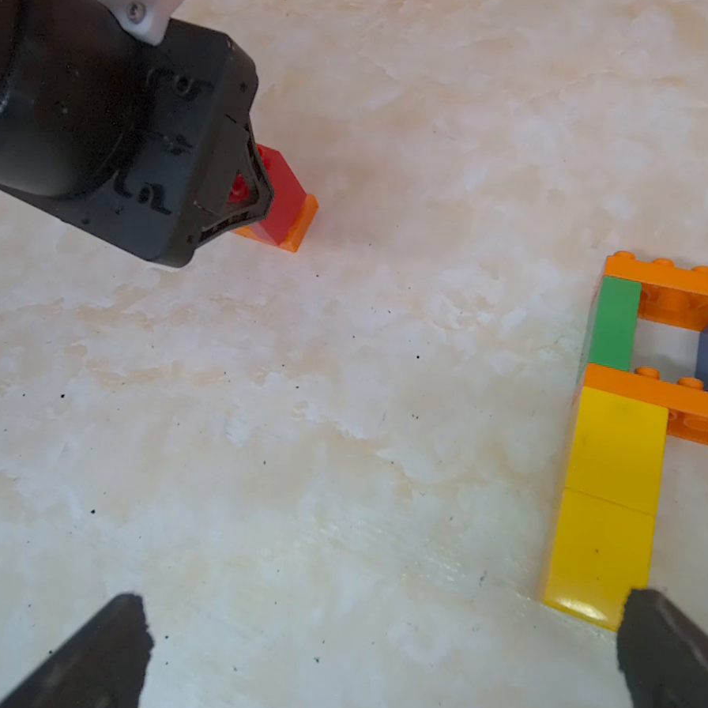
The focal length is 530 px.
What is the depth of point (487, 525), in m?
0.228
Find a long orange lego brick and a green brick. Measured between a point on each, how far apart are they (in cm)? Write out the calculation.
Long orange lego brick: at (683, 298), depth ~ 22.8 cm
Green brick: at (615, 308), depth ~ 22.5 cm
Gap across the image ~ 3.1 cm
Depth gap = 22.8 - 22.5 = 0.3 cm
Distance = sqrt(gap across the image**2 + depth gap**2) = sqrt(3.1**2 + 0.3**2) = 3.1 cm
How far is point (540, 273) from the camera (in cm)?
27.1
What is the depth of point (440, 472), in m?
0.240
